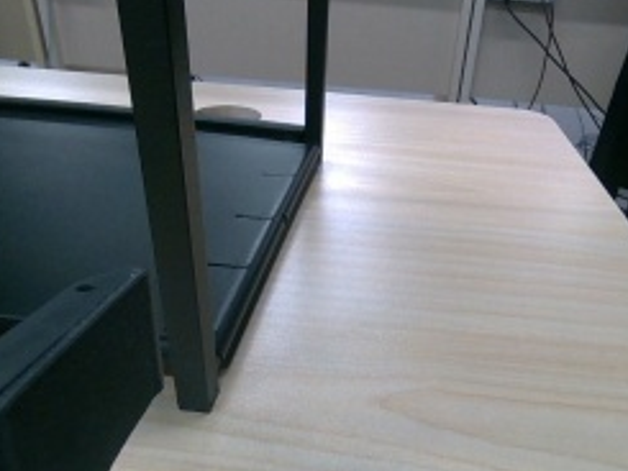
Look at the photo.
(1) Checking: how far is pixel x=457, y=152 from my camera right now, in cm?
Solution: Around 19.4 cm.
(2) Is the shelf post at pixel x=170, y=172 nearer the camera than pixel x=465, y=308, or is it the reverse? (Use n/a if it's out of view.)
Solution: The shelf post at pixel x=170, y=172.
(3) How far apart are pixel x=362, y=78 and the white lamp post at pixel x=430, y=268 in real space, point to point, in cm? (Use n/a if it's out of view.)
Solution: n/a
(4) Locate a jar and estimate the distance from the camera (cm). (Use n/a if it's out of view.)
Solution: n/a
